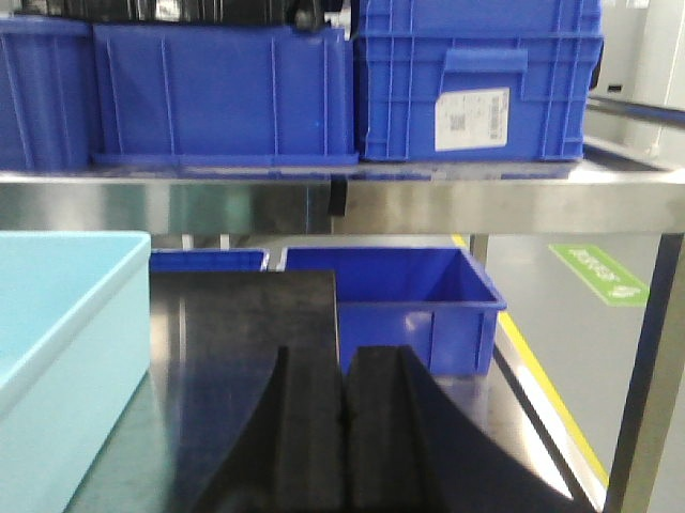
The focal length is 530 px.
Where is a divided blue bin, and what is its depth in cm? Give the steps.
Pixel: (194, 95)
Edge pixels: (101, 95), (351, 95)
Apparent size = 351 - 101 = 250 px
Real size ≈ 31.7 cm
Distance = focal length · real size / apparent size = 530 · 31.7 / 250 = 67.2 cm
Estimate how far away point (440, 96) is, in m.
0.691
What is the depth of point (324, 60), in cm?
67.5
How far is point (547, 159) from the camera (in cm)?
71.7
